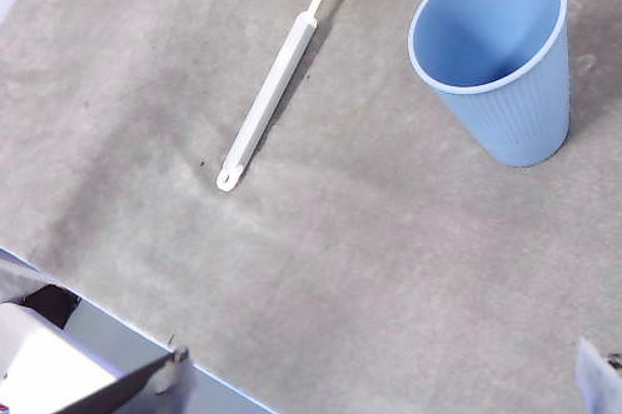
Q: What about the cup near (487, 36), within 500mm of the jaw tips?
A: Yes
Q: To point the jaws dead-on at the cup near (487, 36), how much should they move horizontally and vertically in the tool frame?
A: 60mm right, 71mm up
